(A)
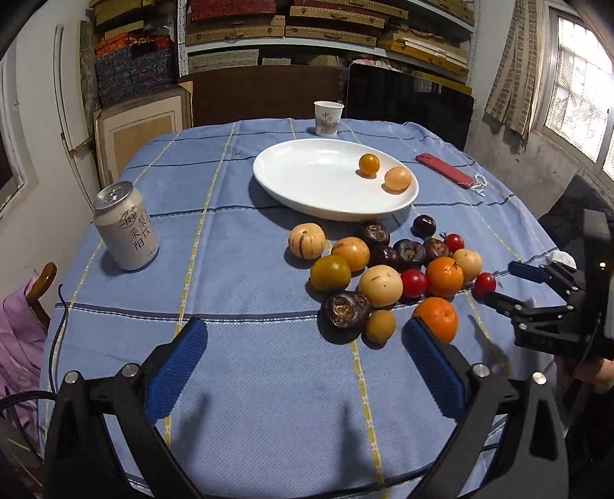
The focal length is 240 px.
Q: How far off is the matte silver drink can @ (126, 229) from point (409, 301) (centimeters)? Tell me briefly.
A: ~30.4 cm
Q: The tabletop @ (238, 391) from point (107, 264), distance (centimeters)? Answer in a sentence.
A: They're about 23.0 cm apart.
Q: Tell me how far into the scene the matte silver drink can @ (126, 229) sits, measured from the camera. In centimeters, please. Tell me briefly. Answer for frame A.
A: About 19.8 cm from the camera.
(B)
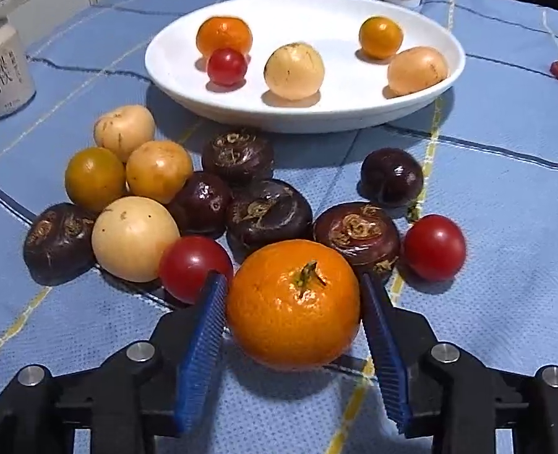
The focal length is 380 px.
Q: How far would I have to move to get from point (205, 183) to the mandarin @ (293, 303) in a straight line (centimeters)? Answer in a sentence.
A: It comes to 9.6 cm.
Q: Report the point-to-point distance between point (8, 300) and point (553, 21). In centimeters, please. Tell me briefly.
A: Approximately 71.6 cm.
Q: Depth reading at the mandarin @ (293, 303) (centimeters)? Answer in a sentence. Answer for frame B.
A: The mandarin @ (293, 303) sits about 11.1 cm away.
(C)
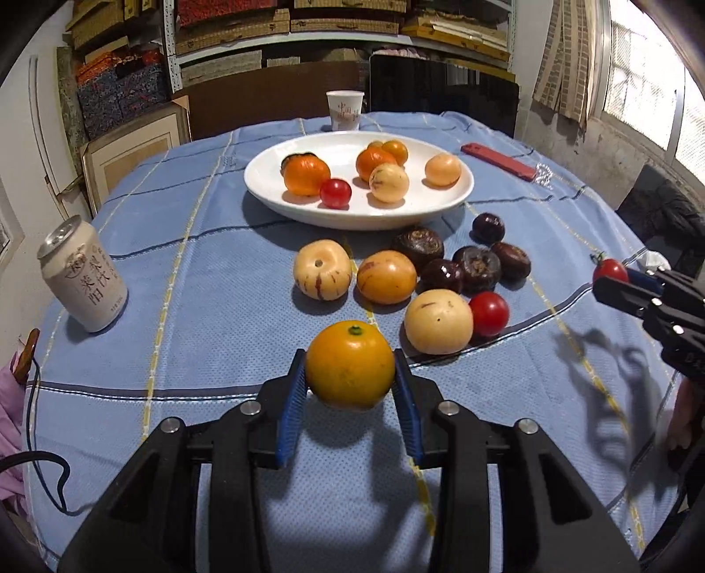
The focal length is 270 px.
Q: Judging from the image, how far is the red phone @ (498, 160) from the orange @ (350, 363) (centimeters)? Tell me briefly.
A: Roughly 48.2 cm.
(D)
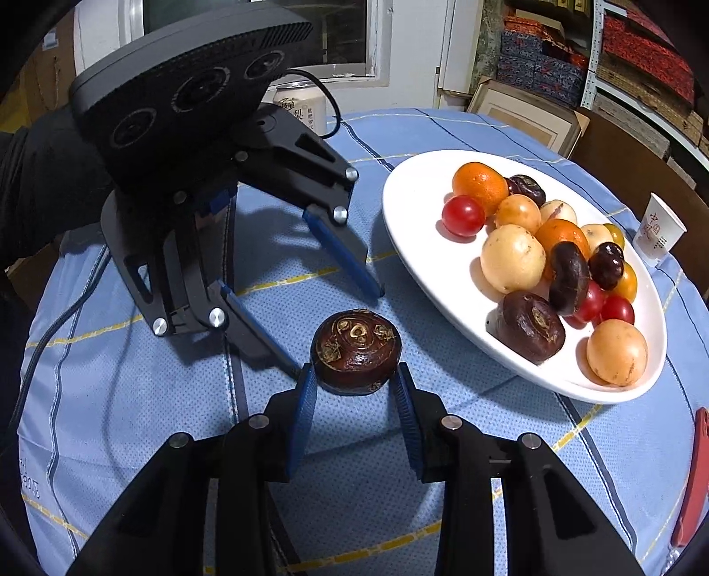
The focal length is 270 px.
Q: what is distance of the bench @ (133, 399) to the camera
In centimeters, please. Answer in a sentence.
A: I'd estimate 11.6 cm.
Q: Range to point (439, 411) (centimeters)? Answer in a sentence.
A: Its depth is about 8.6 cm.
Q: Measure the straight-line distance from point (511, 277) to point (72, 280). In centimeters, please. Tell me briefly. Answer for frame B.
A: Roughly 22.3 cm in a straight line.
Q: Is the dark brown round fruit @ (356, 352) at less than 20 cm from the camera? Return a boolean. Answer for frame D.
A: true
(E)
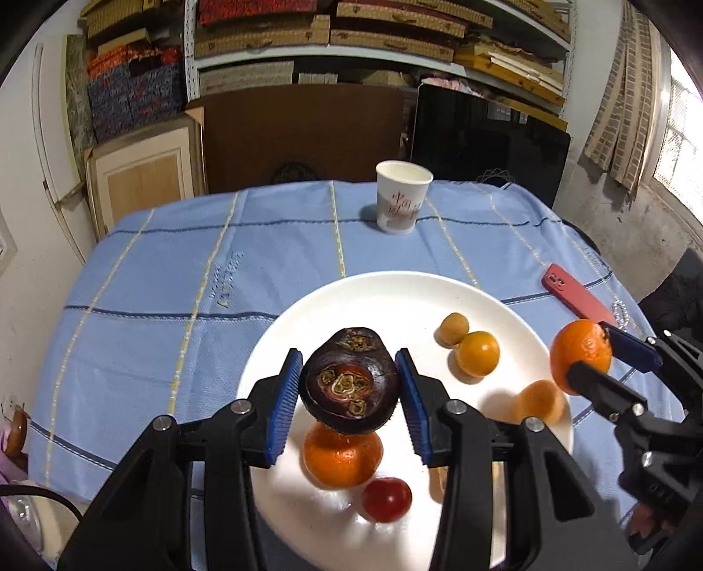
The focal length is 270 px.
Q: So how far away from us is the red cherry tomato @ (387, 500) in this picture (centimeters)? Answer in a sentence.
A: That's 11.8 cm.
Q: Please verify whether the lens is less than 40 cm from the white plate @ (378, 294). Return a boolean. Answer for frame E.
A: true
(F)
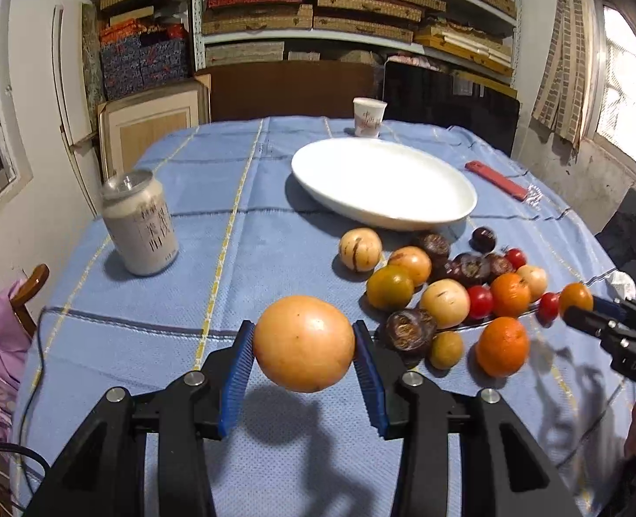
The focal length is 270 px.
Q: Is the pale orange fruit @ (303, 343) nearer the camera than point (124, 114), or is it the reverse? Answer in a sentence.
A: The pale orange fruit @ (303, 343) is in front.
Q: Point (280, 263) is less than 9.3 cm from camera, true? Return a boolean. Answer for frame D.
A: false
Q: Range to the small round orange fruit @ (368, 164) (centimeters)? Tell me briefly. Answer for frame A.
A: Roughly 38.4 cm from the viewpoint.
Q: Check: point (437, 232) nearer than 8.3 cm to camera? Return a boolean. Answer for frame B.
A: false
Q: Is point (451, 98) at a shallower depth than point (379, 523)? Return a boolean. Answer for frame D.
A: false
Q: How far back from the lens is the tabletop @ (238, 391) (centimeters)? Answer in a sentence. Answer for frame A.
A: The depth is 16.2 cm.
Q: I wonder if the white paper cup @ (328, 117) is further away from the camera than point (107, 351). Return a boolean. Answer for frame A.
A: true
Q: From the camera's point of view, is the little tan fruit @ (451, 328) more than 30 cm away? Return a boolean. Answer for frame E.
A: false
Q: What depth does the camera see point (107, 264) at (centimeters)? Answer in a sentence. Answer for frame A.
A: That's 23.0 cm.
